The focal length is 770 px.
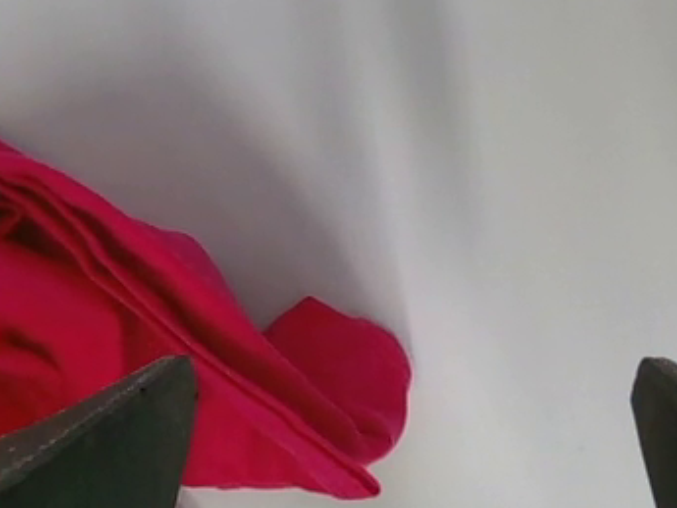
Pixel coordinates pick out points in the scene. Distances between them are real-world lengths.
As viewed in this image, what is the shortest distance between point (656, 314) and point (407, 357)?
10.0 cm

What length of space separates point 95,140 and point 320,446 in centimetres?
15.2

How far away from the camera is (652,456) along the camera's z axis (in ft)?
0.441

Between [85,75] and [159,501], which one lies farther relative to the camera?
[85,75]

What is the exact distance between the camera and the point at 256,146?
0.993 ft

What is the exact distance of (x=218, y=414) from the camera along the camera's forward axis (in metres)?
0.284

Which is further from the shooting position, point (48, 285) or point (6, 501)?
point (48, 285)

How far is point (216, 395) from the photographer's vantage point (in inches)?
10.81

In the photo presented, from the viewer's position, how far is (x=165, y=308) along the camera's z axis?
0.259 m

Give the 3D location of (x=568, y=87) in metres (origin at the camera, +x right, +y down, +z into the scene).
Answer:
(0.085, -0.062, 0.281)

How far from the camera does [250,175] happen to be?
30.5 cm

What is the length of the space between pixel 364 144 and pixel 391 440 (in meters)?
0.111

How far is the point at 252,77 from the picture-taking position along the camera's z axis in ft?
0.977

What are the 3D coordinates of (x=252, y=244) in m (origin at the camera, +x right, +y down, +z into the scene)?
(-0.033, -0.004, 0.311)

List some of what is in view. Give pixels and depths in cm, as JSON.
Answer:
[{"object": "crimson shirt", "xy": [38, 320], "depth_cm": 29.2}]

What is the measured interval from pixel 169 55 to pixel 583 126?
158 mm

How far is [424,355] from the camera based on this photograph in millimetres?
309
